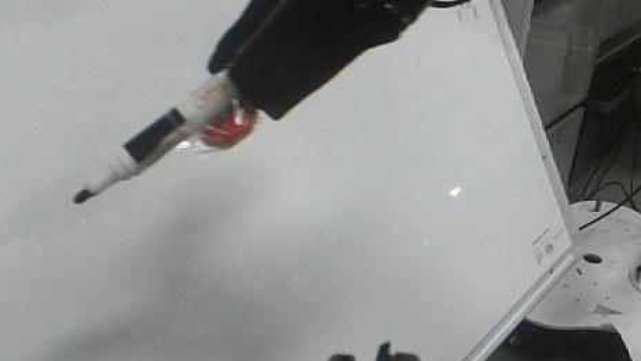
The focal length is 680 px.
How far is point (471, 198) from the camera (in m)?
0.67
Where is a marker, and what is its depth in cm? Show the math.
Location: (211, 101)
Endpoints: (77, 203), (232, 84)
Span in pixels = √((232 - 77)² + (203 - 84)²) = 195 px
Physical span ≈ 8.9 cm
Distance = focal length · physical span / span in pixels = 680 · 8.9 / 195 = 31.0 cm
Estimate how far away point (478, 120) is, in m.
0.69
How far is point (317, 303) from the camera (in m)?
0.51
